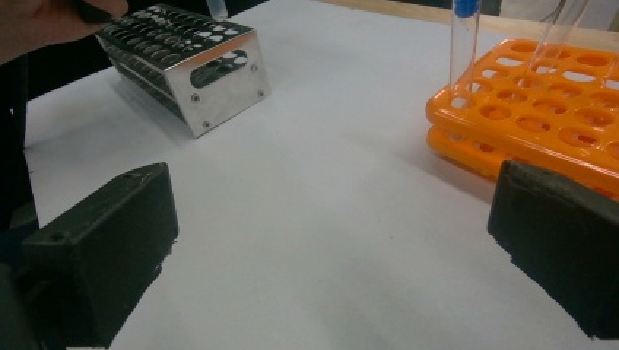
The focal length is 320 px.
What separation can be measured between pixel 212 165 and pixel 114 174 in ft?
0.331

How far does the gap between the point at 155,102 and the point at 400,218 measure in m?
0.333

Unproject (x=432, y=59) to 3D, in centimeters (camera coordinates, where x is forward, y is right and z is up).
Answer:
(36.0, 14.1, 13.2)

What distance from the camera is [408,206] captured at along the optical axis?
220mm

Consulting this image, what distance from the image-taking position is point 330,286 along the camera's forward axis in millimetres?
188

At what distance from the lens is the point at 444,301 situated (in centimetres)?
17.1

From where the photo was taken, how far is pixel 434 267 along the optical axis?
0.608 feet

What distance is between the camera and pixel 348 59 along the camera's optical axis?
0.394 m

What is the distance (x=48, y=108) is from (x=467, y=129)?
0.521 meters

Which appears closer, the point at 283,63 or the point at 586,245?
the point at 586,245

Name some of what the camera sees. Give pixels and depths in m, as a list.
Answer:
- blue-capped tube [464, 44]: 0.185 m

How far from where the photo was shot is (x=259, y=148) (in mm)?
296

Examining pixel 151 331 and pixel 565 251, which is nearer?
pixel 565 251

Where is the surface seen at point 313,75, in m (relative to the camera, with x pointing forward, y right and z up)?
(0.378, 0.005, 0.119)

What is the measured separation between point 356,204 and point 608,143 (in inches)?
5.65

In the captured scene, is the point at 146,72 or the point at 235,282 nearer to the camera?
the point at 235,282

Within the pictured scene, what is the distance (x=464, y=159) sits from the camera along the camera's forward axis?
221 mm

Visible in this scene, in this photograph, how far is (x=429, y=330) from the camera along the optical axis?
161 millimetres
